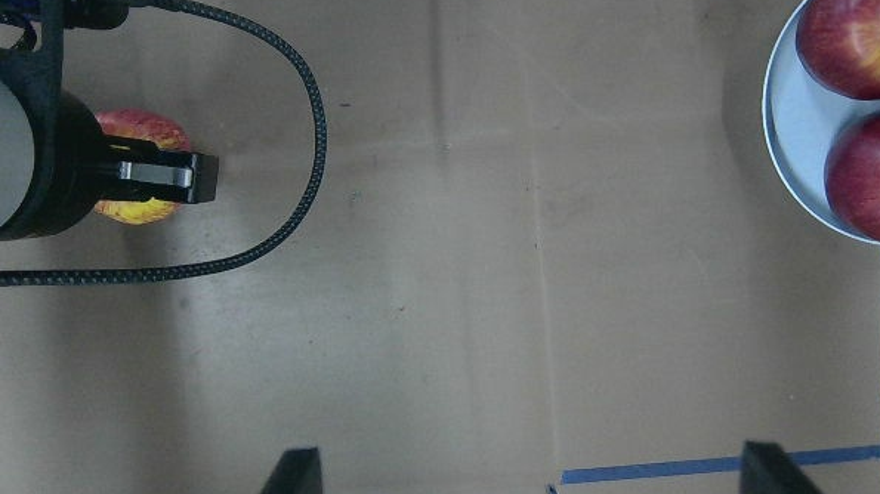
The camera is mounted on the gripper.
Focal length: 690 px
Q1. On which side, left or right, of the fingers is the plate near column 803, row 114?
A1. right

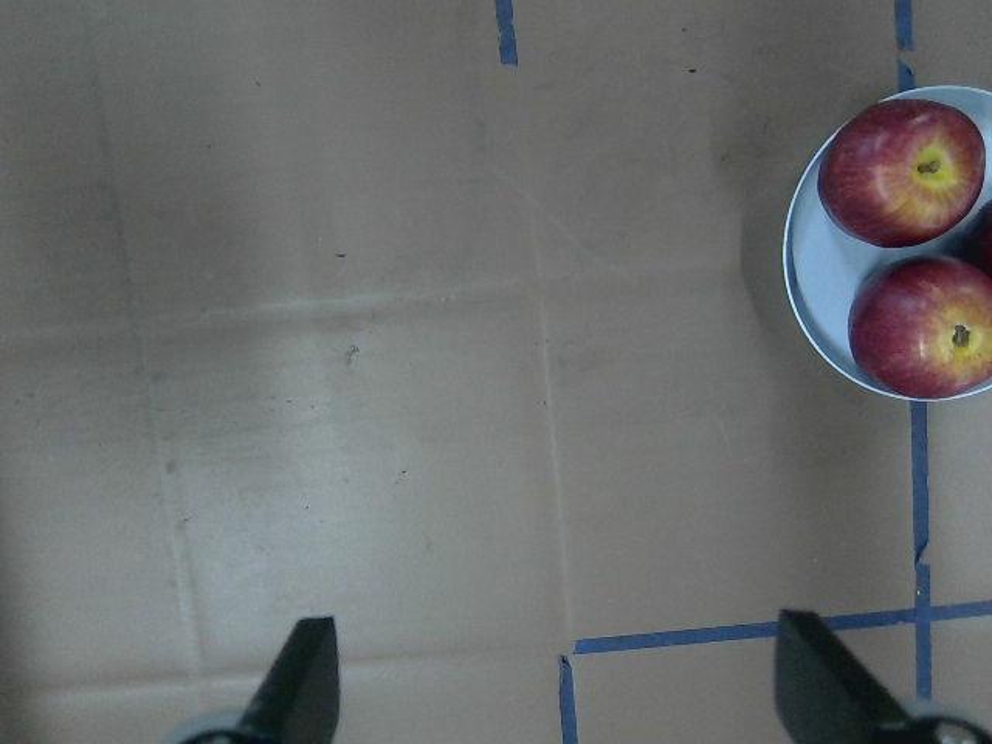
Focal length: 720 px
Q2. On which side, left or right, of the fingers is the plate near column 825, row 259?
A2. right

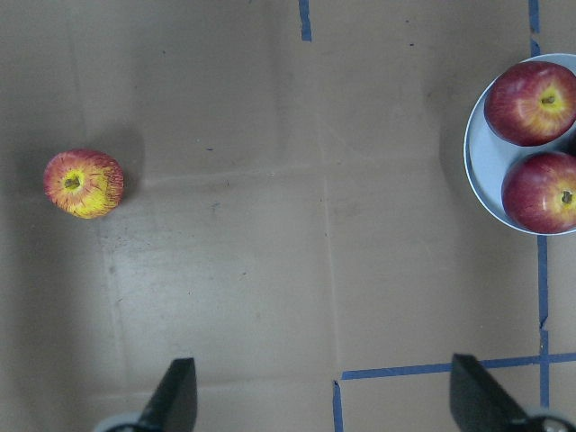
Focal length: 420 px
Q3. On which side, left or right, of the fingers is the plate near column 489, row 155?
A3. right

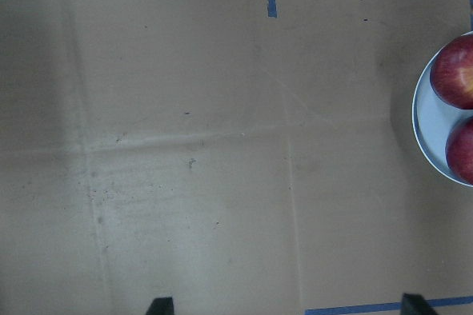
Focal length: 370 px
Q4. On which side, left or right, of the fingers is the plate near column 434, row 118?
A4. right

